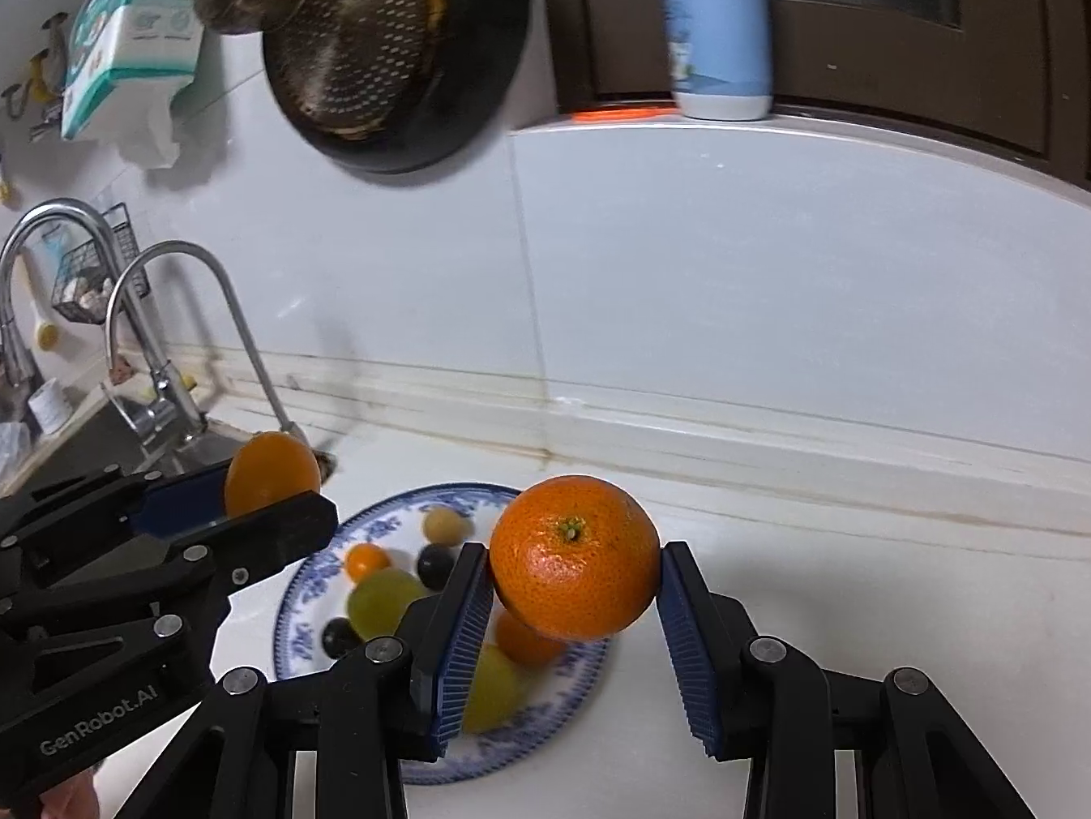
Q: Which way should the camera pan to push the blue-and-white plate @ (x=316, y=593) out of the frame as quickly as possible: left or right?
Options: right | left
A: right
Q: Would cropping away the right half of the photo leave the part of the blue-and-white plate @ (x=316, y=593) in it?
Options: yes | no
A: yes
